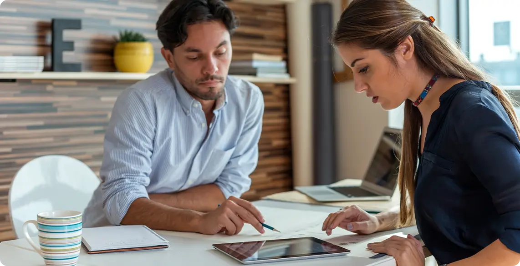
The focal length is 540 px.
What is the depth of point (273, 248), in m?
1.199
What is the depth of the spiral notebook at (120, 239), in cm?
128.8
